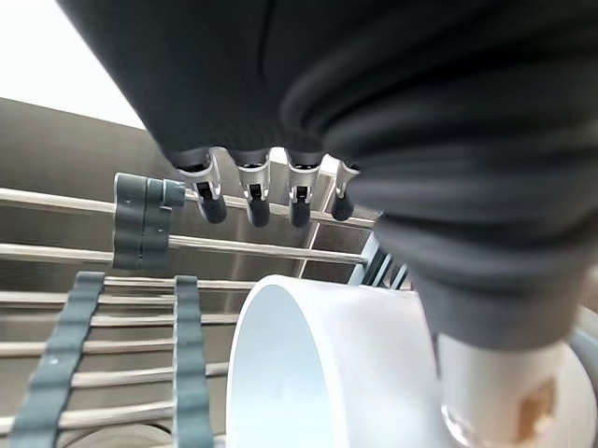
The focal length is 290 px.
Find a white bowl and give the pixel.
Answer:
[327,365]

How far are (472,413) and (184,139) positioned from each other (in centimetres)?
10.3

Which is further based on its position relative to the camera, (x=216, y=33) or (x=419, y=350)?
(x=419, y=350)

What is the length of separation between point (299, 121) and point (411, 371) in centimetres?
6.5

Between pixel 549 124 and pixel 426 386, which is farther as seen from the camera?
pixel 426 386

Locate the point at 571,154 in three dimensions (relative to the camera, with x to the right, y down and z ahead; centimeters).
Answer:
(3.9, -1.3, 4.3)

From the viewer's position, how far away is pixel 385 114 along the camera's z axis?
0.05 meters

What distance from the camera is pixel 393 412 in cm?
6.4

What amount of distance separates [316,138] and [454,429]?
0.08 m

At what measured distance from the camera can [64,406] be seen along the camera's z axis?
112 mm

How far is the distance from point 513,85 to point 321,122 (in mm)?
34

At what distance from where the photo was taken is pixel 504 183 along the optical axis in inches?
1.76

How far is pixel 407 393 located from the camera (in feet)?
0.22

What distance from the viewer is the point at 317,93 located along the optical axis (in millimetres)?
56

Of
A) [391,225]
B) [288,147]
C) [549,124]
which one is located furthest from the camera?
[288,147]

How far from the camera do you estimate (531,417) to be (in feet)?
0.22

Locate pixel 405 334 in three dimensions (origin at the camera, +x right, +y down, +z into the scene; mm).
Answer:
(27, 26, 80)

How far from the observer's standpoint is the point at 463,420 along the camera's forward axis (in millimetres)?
68
